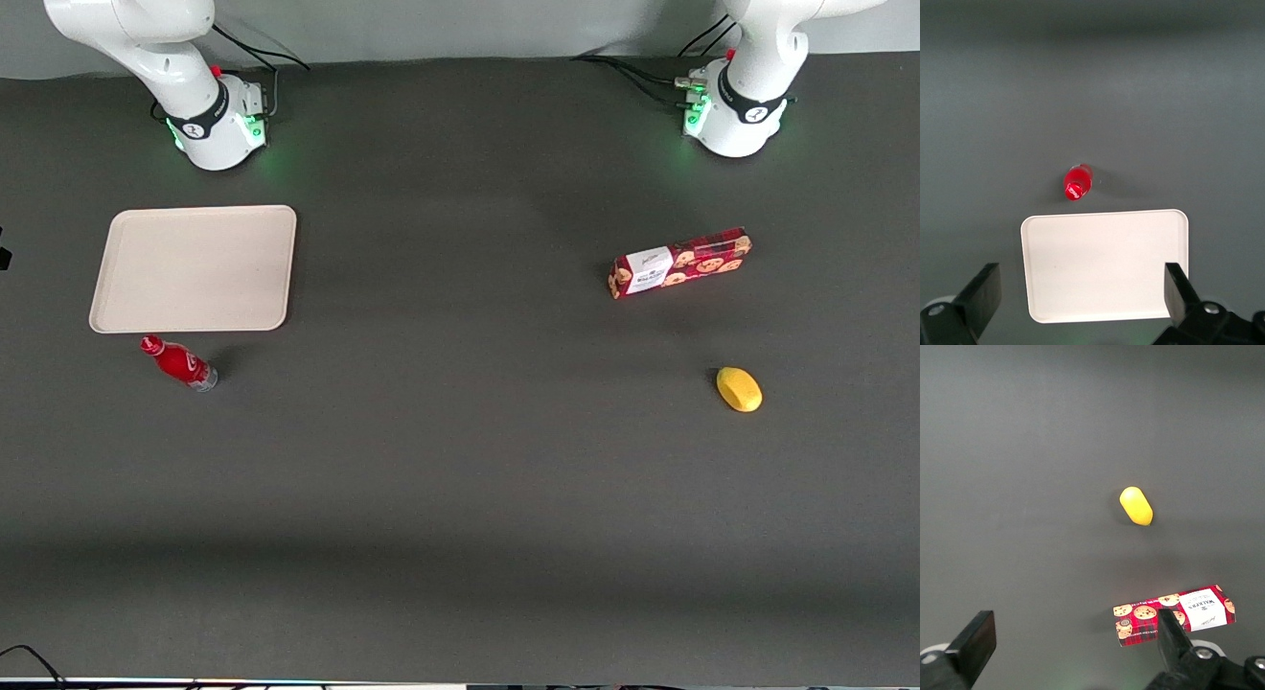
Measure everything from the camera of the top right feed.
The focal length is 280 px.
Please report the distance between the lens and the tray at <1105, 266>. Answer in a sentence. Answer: The tray at <1105, 266> is at a depth of 64.5 cm.
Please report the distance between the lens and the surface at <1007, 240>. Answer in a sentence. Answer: The surface at <1007, 240> is at a depth of 64.1 cm.
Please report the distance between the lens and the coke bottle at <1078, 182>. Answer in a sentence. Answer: The coke bottle at <1078, 182> is at a depth of 47.2 cm.
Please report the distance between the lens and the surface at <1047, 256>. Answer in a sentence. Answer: The surface at <1047, 256> is at a depth of 64.3 cm.
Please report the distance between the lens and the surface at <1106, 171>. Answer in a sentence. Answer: The surface at <1106, 171> is at a depth of 62.1 cm.
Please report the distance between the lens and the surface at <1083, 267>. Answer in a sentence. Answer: The surface at <1083, 267> is at a depth of 64.6 cm.
